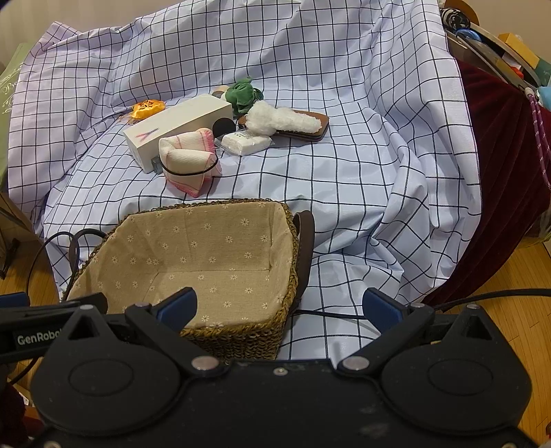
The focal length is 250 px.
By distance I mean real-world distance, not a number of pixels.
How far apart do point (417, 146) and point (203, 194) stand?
1.050 ft

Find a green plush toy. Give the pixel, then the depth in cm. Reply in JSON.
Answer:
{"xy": [242, 94], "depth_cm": 41.6}

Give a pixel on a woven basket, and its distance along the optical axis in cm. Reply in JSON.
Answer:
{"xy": [240, 339], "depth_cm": 17.7}

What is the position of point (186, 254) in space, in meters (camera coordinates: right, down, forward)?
(-0.133, 0.038, 0.336)

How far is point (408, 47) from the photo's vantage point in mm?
332

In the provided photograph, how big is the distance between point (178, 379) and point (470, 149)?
1.142 feet

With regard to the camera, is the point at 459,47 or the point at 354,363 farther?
the point at 459,47

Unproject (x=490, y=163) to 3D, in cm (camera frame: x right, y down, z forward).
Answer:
(27.0, -8.4, 24.7)

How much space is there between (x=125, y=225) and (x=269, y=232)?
0.647 feet

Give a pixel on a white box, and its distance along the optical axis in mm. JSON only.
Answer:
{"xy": [179, 127], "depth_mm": 358}

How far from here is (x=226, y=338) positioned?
0.177 metres

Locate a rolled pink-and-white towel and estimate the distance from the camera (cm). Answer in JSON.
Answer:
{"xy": [189, 160], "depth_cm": 28.1}

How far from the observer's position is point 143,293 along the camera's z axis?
0.991ft

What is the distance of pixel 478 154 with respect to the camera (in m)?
0.246

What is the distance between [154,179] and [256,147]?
160mm

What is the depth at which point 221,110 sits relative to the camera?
39.6 centimetres

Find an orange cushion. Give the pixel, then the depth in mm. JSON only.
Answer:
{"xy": [146, 107], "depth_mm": 451}

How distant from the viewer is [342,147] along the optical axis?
373 millimetres

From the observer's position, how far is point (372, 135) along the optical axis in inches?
15.52

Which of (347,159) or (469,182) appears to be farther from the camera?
(347,159)

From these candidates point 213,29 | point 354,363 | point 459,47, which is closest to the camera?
point 354,363

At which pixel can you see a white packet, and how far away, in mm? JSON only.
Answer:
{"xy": [246, 143], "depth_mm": 353}

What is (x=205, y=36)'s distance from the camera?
18.38 inches
